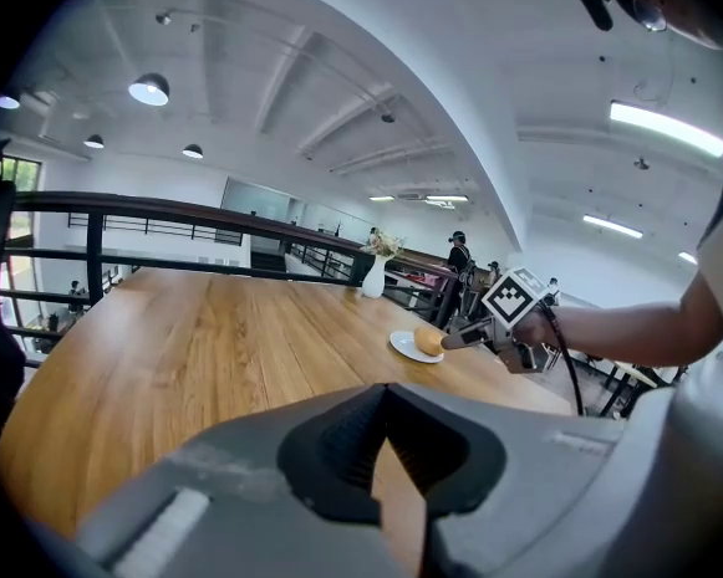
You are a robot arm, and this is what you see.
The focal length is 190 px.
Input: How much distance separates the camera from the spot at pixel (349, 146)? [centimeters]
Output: Roughly 430.7 cm.
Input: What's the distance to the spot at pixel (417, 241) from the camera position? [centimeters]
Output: Depth: 559.5 cm.
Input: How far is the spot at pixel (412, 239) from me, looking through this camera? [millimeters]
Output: About 5705 mm from the camera.
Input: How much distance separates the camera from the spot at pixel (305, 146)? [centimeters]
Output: Roughly 457.2 cm from the viewpoint.
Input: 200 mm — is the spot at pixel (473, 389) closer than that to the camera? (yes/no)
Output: No.
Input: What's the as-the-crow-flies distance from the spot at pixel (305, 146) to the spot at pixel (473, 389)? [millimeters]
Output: About 6342 mm.
